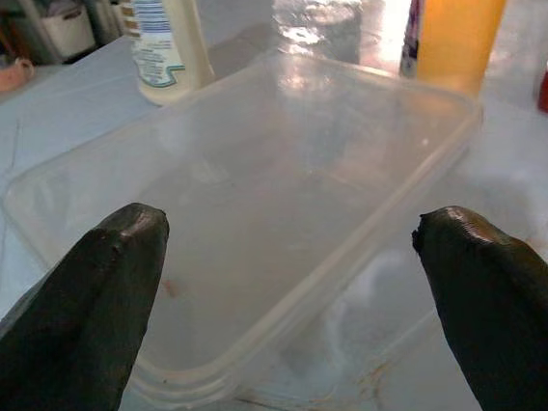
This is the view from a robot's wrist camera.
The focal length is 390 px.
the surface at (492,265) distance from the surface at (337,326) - 0.075 metres
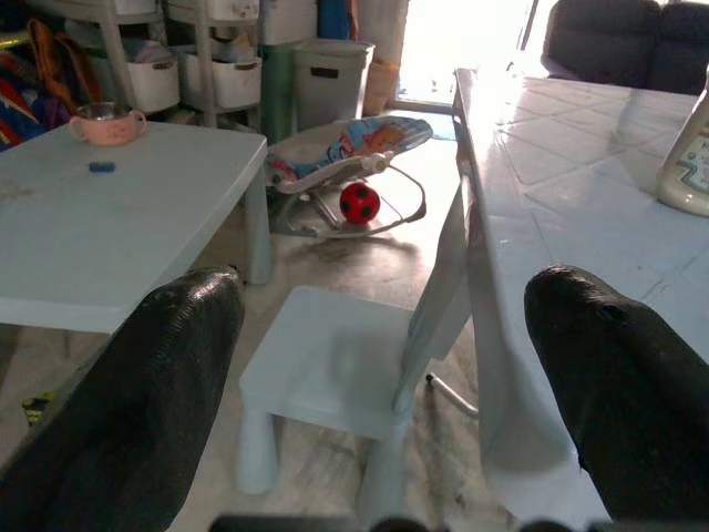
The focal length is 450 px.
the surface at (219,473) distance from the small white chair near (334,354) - 0.339 metres
